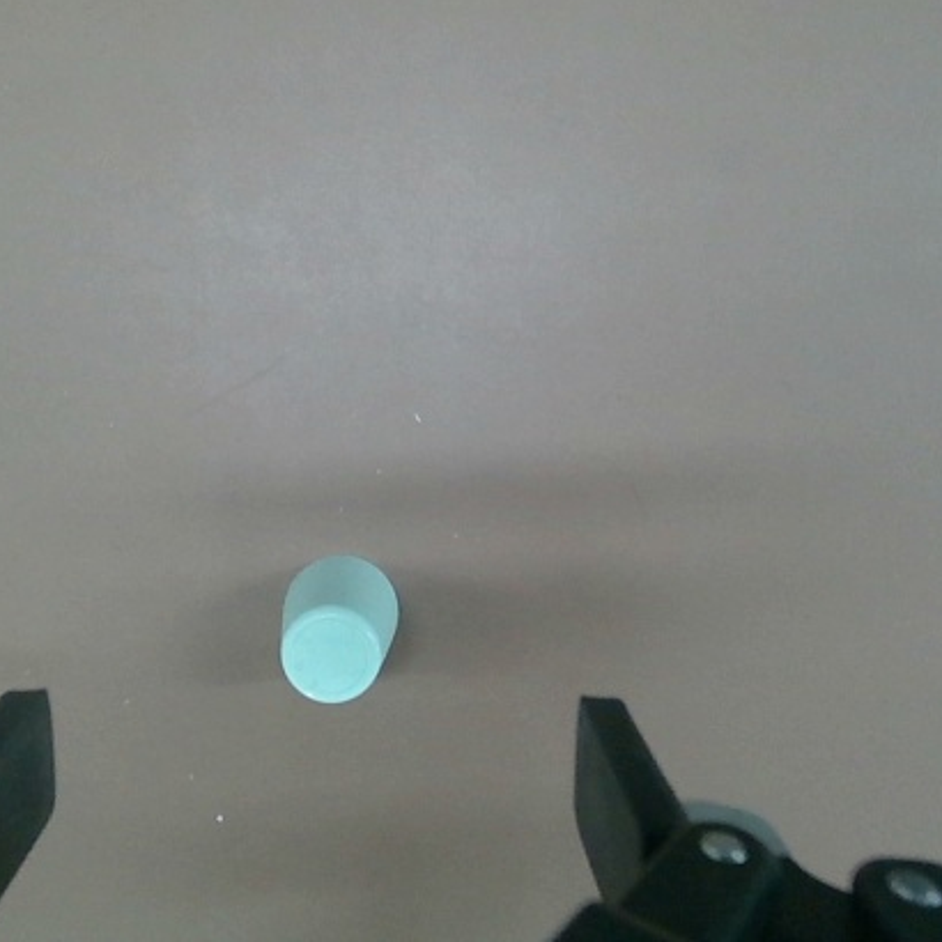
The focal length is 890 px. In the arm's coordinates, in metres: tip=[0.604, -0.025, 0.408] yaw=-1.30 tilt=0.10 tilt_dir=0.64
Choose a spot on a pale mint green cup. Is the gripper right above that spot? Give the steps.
Pale mint green cup: pixel (341, 628)
Going straight down, the gripper lands at: (382, 469)
Gap right in the image ≈ -0.022 m
Gap up in the image ≈ -0.081 m
Image right, in the arm's axes = (cos(yaw), sin(yaw)) = (cos(-1.30), sin(-1.30)) = (0.267, -0.964)
Image up, in the arm's axes = (-sin(yaw), cos(yaw)) = (0.964, 0.267)
Move = gap right * image right + gap up * image up = -0.022 * (0.267, -0.964) + (-0.081) * (0.964, 0.267) = (-0.084, 0.000) m
Target = tip + move = (0.604, -0.025) + (-0.084, 0.000) = (0.520, -0.025) m
Distance to move = sqrt((-0.084)^2 + 0.000^2) = 0.084 m
Lined up (within 0.02 m)? 0.084 >= 0.02, so no
